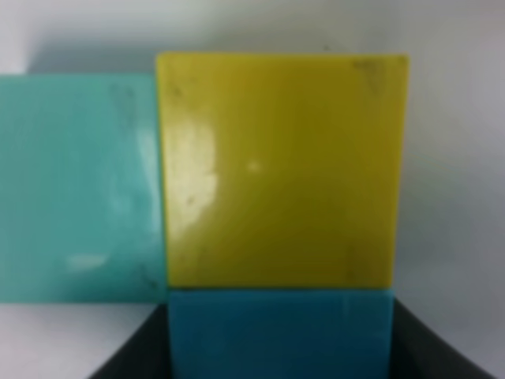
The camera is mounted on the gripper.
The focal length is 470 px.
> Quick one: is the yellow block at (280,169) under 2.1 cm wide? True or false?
false
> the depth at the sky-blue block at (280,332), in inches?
about 3.4 in
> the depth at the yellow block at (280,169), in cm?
about 7.9 cm
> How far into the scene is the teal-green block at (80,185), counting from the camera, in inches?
about 3.3 in
